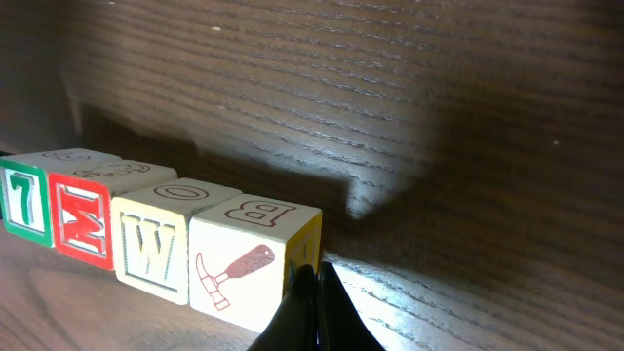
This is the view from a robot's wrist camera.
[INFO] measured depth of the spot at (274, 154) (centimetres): 10.8
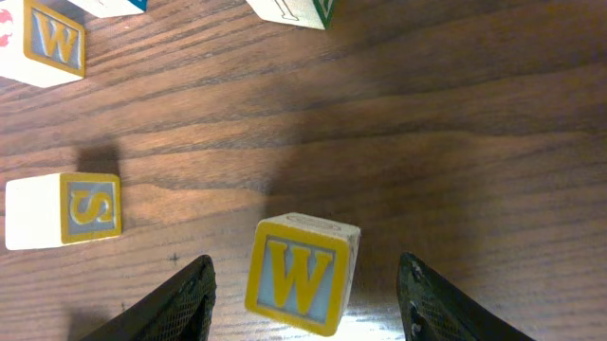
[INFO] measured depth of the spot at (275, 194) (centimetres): 12.7
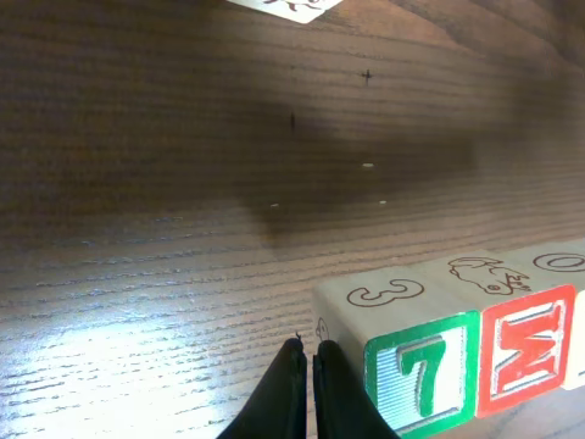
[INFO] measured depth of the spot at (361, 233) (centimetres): 16.8
